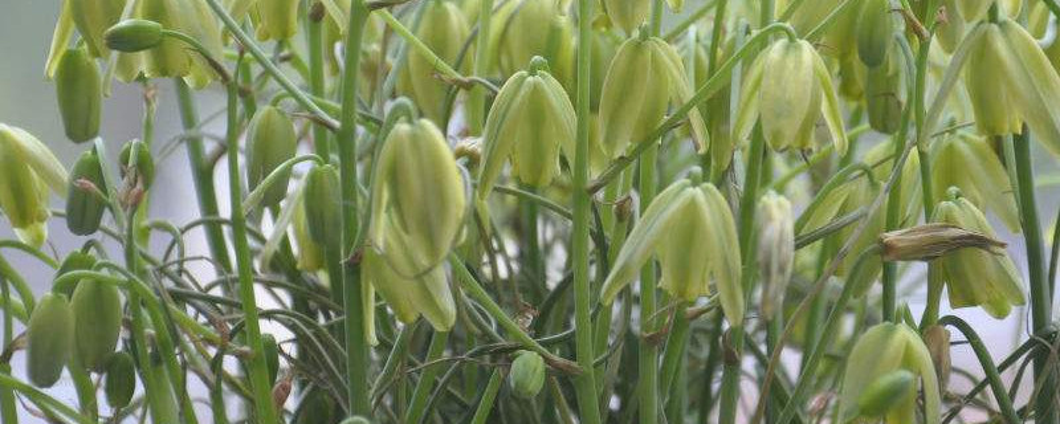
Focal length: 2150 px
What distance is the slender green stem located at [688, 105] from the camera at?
12.5 in.
